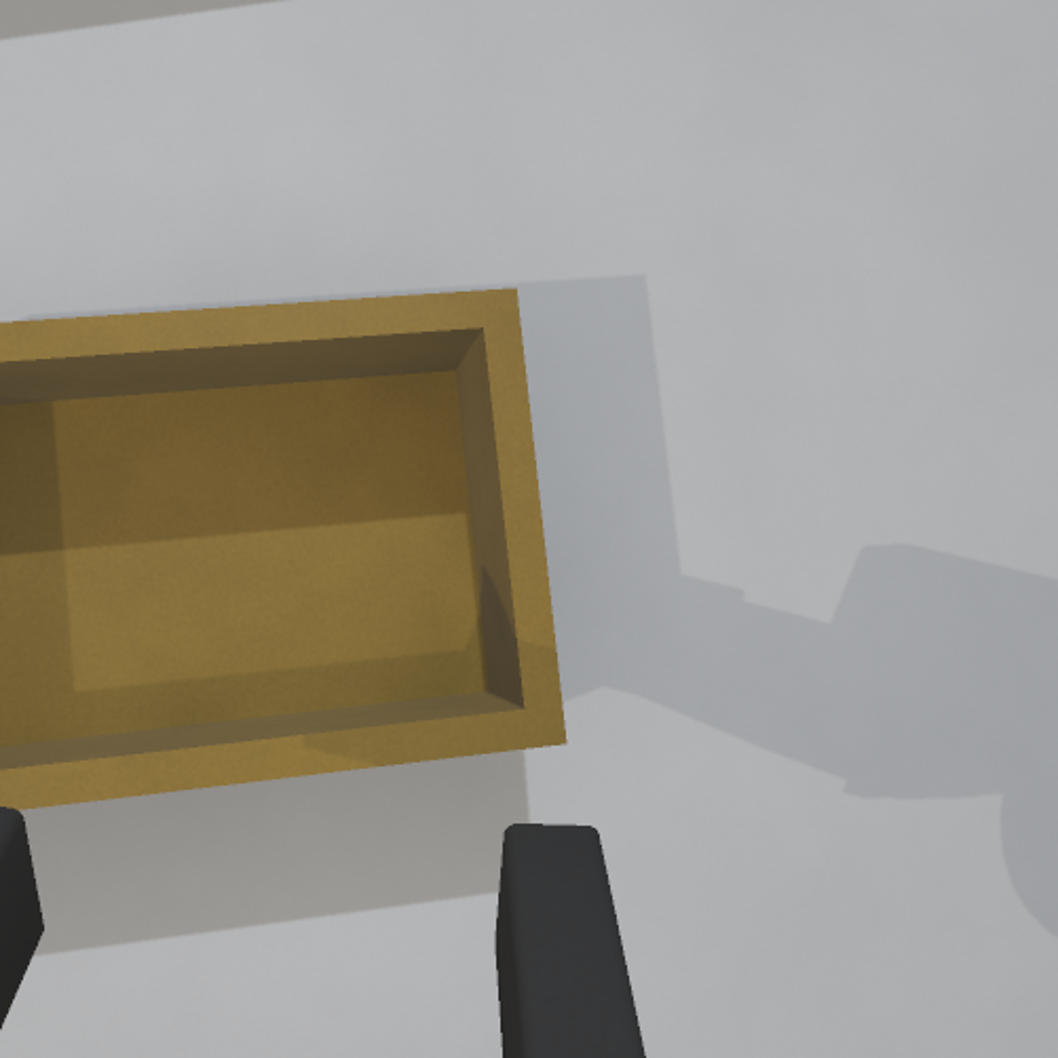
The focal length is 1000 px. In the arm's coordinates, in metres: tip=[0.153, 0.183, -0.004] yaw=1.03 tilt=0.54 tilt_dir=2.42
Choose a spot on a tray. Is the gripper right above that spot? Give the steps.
Tray: at (150, 554)
Spot straight below the gripper: (284, 758)
Error right in the picture ≈ -0.026 m
Error up in the picture ≈ 0.038 m
Picture right, in the arm's axes = (cos(yaw), sin(yaw)) = (cos(1.03), sin(1.03)) = (0.515, 0.857)
Picture up, in the arm's axes = (-sin(yaw), cos(yaw)) = (-0.857, 0.515)
Move = error right * picture right + error up * picture up = -0.026 * (0.515, 0.857) + 0.038 * (-0.857, 0.515) = (-0.046, -0.003) m
New position = tip + move = (0.153, 0.183) + (-0.046, -0.003) = (0.107, 0.180) m
Distance to move = sqrt((-0.046)^2 + (-0.003)^2) = 0.046 m
Lined up (within 0.02 m)? 0.046 >= 0.02, so no
